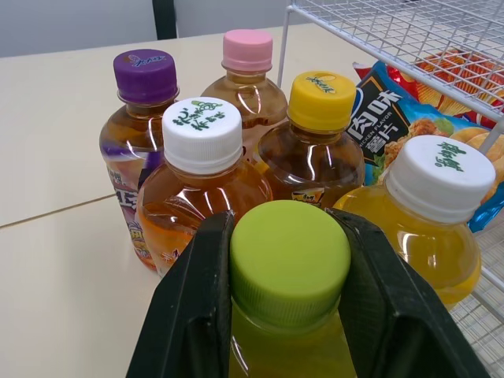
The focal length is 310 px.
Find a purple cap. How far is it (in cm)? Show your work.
Location: (146, 76)
Edge pixels: (116, 80), (175, 72)
Span in the image = √((175 - 116)² + (80 - 72)²) = 60 px
Real span ≈ 2.8 cm
Distance = focal length × real span / span in the image = 310 × 2.8 / 60 = 14.5 cm
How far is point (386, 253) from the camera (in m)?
0.070
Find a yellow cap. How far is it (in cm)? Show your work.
Location: (323, 94)
Edge pixels: (291, 95), (351, 107)
Span in the image = √((351 - 291)² + (107 - 95)²) = 61 px
Real span ≈ 2.7 cm
Distance = focal length × real span / span in the image = 310 × 2.7 / 61 = 13.7 cm
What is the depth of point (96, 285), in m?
0.229
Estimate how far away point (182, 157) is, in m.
0.107
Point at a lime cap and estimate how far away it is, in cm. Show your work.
Location: (289, 247)
Edge pixels: (290, 201), (290, 328)
Span in the image = 328 - 201 = 127 px
Real span ≈ 3.4 cm
Distance = focal length × real span / span in the image = 310 × 3.4 / 127 = 8.3 cm
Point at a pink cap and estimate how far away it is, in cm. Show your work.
Location: (247, 49)
Edge pixels: (223, 50), (272, 50)
Span in the image = 272 - 223 = 49 px
Real span ≈ 2.8 cm
Distance = focal length × real span / span in the image = 310 × 2.8 / 49 = 17.7 cm
